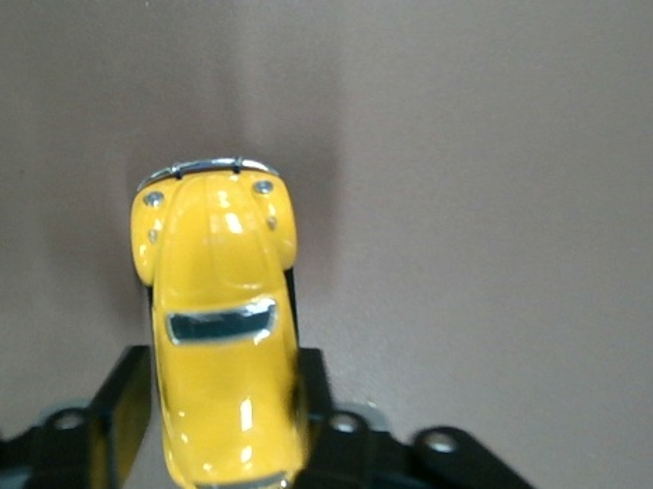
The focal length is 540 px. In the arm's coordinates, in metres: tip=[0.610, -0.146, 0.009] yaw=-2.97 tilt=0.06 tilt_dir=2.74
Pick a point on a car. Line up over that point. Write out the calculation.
Car: at (223, 333)
Going straight down, the gripper lands at: (225, 377)
Offset right in the image ≈ 0.000 m
Offset up in the image ≈ 0.024 m
Image right, in the arm's axes = (cos(yaw), sin(yaw)) = (cos(-2.97), sin(-2.97)) = (-0.985, -0.171)
Image up, in the arm's axes = (-sin(yaw), cos(yaw)) = (0.171, -0.985)
Move = offset right × image right + offset up × image up = 0.000 × (-0.985, -0.171) + 0.024 × (0.171, -0.985) = (0.004, -0.024) m
Target = tip + move = (0.610, -0.146) + (0.004, -0.024) = (0.614, -0.170) m
Distance to move = √(0.004² + (-0.024)²) = 0.024 m
Lined up to begin with (within 0.02 m)? 0.024 ≥ 0.02, so no
